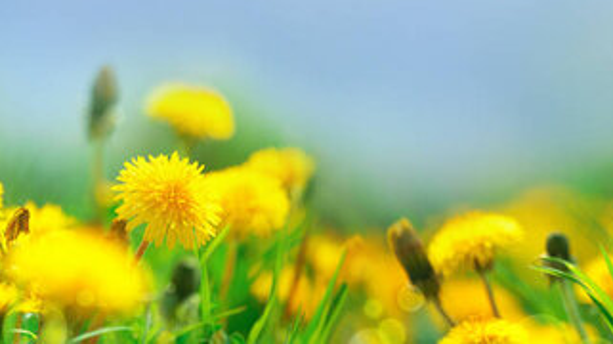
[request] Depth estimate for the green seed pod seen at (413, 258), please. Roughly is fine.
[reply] 19 inches.
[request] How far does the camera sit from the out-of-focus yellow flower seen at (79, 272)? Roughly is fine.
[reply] 14 inches.
